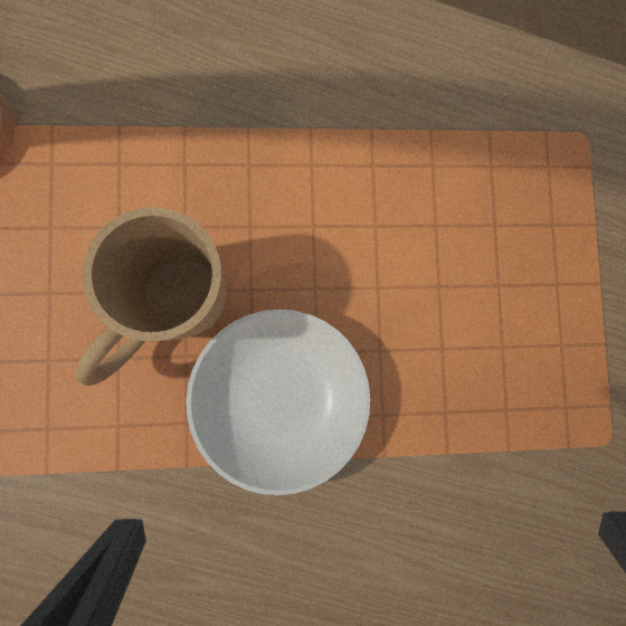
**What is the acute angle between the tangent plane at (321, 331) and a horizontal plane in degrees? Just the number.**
60

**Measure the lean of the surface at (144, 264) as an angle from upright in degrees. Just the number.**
5

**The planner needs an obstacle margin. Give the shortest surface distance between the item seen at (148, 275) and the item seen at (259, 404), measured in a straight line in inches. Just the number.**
0.3

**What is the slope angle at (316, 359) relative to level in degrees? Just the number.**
31

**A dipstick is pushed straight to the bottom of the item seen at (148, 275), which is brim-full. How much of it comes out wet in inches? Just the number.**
3.5

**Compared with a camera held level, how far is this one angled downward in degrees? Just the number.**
83

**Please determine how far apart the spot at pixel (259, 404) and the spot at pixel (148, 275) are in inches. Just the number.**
4.7

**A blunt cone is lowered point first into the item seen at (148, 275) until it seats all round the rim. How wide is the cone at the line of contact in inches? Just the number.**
2.5

